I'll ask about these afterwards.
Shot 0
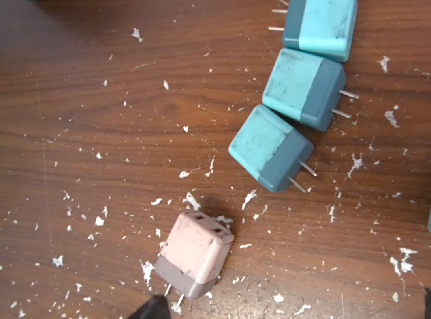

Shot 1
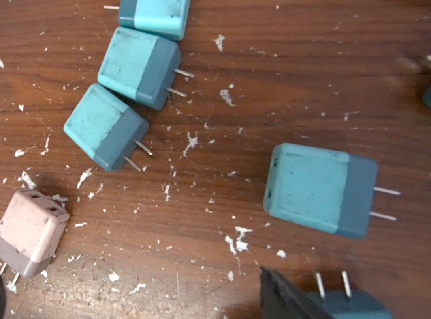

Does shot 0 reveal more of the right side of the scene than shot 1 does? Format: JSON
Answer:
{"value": "no"}
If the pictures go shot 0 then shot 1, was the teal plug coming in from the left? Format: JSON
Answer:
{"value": "no"}
